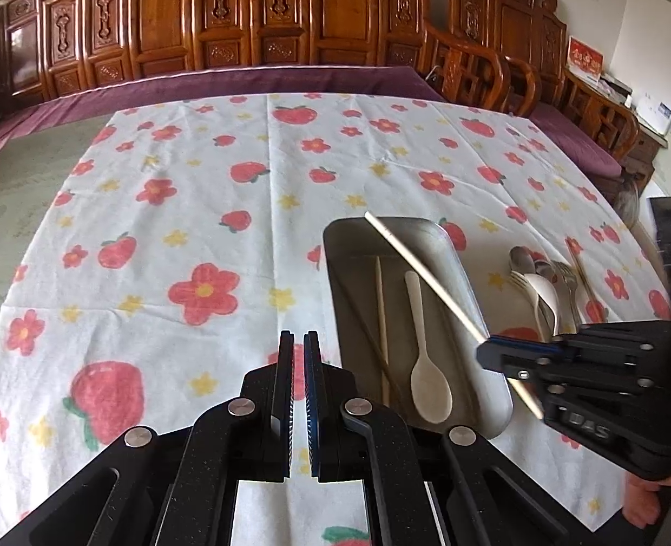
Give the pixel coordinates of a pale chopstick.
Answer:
(423, 274)

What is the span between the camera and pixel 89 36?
0.784m

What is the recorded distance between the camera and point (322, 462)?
0.067m

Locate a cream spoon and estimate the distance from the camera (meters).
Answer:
(426, 367), 0.268 meters

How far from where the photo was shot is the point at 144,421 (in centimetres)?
21.1

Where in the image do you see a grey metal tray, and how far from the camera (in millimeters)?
(456, 277), 283 millimeters

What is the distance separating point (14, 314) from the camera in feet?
0.774

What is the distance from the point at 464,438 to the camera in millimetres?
68

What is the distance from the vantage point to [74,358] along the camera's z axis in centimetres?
22.8

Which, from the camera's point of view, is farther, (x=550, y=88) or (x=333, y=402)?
(x=550, y=88)

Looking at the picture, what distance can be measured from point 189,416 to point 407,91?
107.2cm

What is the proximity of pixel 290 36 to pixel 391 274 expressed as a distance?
43.98 inches

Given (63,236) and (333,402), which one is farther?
(63,236)

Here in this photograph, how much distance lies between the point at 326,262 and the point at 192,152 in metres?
0.317

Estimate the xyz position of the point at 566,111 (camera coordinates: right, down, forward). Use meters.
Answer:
(1.173, -0.764, 1.206)

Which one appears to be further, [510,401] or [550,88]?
[550,88]

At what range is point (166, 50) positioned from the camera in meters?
0.926

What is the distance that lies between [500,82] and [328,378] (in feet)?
3.037

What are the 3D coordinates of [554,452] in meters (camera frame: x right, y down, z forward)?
(0.208, 0.166, 0.225)

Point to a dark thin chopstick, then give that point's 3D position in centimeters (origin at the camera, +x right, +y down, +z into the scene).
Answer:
[369,340], at (3.0, 5.8, 28.2)

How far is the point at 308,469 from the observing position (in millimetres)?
211
